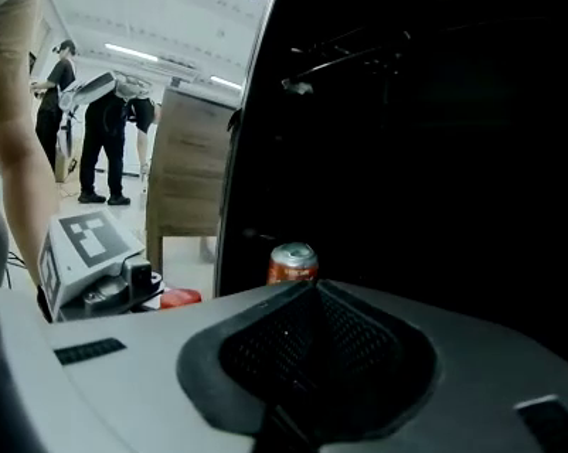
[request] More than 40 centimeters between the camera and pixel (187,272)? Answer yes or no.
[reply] Yes.
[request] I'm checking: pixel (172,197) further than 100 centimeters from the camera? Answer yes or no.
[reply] No.
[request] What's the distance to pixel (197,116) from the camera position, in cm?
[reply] 71.0 centimeters.
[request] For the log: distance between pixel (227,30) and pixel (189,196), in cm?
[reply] 379.8 centimeters.
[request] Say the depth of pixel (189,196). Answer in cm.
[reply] 77.9 centimeters.
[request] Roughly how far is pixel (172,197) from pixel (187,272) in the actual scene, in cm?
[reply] 38.8 centimeters.
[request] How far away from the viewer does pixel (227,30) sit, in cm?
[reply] 271.3 centimeters.
